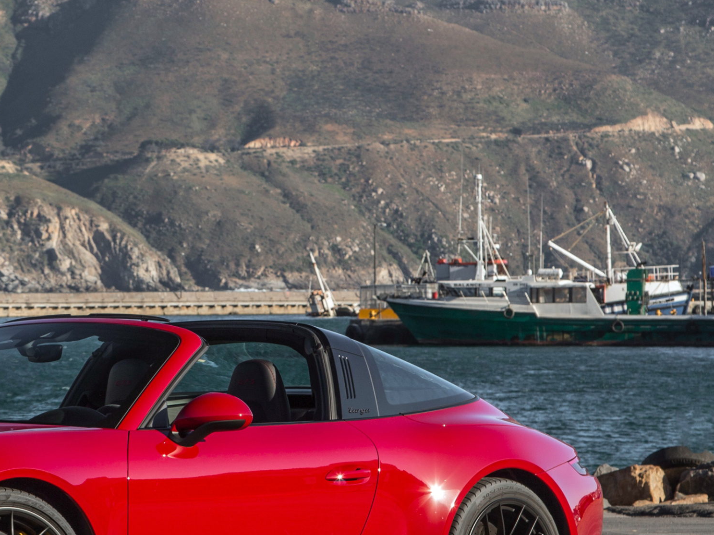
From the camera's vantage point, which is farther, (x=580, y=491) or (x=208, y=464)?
(x=580, y=491)

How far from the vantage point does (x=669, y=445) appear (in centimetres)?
3662

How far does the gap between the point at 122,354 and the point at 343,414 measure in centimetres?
99

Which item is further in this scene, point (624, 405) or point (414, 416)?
point (624, 405)

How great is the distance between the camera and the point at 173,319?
7792mm

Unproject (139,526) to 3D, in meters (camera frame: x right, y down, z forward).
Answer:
(-0.82, 0.98, 6.71)

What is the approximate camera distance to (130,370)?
714cm

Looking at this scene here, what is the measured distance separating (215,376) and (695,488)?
13.2 m

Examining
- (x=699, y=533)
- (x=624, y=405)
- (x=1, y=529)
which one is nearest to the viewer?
(x=1, y=529)

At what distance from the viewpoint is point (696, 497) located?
19.6 m

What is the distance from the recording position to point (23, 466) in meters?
6.44

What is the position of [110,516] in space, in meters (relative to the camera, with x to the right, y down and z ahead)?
(-0.92, 0.93, 6.63)

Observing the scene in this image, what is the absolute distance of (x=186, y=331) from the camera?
7340 mm

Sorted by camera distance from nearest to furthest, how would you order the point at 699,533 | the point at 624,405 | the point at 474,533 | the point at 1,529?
the point at 1,529 → the point at 474,533 → the point at 699,533 → the point at 624,405

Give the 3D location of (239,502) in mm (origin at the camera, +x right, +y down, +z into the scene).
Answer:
(-460, 922, 6989)

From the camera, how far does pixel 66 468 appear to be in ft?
21.5

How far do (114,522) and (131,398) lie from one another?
552mm

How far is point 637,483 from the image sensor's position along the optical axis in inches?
784

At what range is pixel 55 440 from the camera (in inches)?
262

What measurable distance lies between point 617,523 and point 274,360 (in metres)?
8.30

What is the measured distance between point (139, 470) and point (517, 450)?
1963mm

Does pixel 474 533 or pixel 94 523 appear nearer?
pixel 94 523

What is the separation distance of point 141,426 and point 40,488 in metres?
0.53
